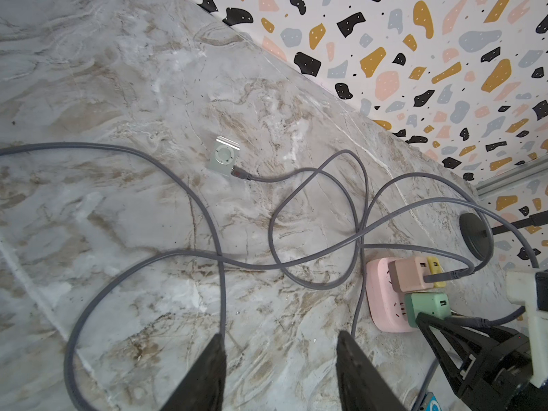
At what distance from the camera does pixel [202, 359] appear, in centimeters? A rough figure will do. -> 8 cm
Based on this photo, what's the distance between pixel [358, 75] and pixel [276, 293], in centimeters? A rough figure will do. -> 45 cm
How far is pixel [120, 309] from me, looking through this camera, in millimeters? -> 201 mm
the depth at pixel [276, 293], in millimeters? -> 271 mm
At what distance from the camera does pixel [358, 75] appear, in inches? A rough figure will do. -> 19 in
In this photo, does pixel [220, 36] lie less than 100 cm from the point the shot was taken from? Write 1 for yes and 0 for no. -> 1
